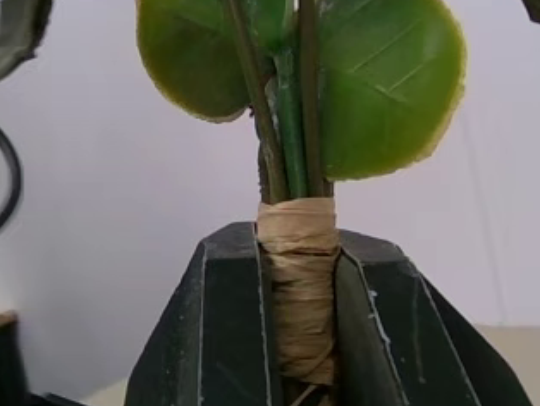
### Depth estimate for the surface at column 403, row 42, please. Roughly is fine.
0.10 m

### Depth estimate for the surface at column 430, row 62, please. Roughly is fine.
0.10 m

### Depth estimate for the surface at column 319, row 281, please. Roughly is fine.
0.09 m

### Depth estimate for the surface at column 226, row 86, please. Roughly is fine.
0.10 m

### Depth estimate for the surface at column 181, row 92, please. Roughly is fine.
0.10 m

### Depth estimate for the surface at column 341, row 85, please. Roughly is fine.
0.09 m

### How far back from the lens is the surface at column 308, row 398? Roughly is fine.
0.08 m

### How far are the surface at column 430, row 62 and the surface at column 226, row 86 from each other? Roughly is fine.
0.03 m

